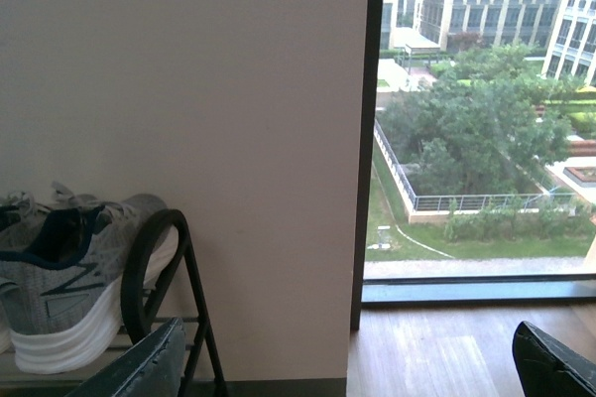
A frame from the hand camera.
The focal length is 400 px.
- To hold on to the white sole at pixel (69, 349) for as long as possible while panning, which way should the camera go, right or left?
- Left
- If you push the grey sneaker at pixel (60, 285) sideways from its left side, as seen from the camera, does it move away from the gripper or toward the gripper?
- Toward the gripper
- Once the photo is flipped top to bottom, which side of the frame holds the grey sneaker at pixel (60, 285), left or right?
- Left
